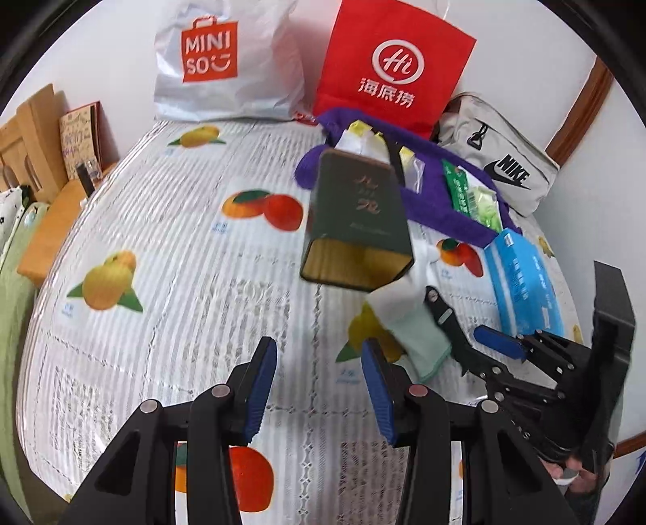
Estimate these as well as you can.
Input: Distance of the point at (225, 142) from the lens?
Output: Around 0.286 m.
Input: Distance of the point at (284, 331) from the lens?
Output: Around 0.184 m.
Input: Distance of the point at (185, 354) from the lens?
Output: Around 0.155 m.
Input: Distance of the point at (506, 251) from the lens?
Output: Around 0.252 m.
